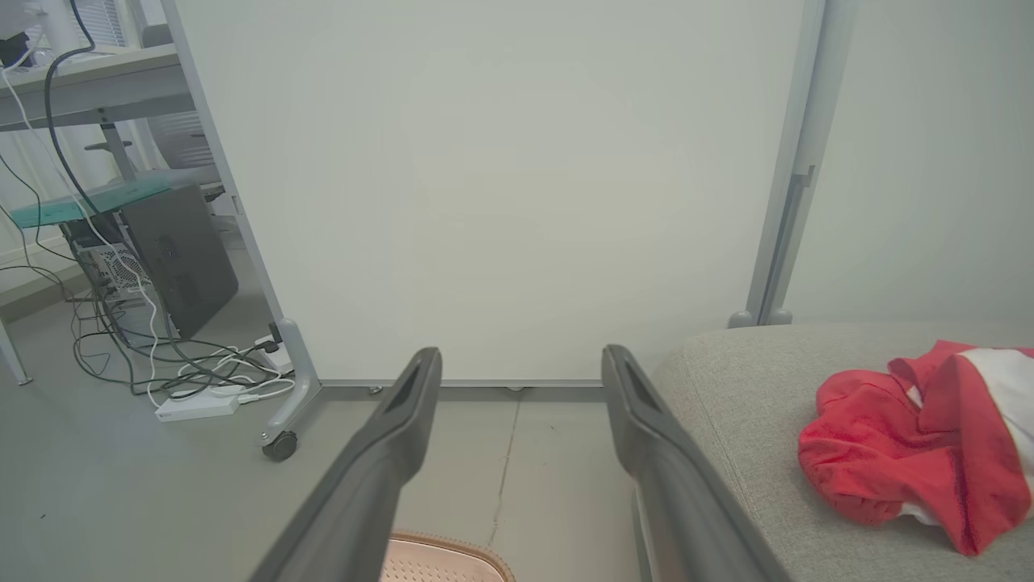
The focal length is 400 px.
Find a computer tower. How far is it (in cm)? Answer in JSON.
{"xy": [163, 223], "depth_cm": 130.4}
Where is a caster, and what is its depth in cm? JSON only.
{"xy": [281, 447], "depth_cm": 81.3}
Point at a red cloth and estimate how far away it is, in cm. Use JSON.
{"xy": [953, 455], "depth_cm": 22.6}
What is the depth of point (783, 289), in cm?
73.4
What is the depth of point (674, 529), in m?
0.063
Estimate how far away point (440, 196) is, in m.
0.705
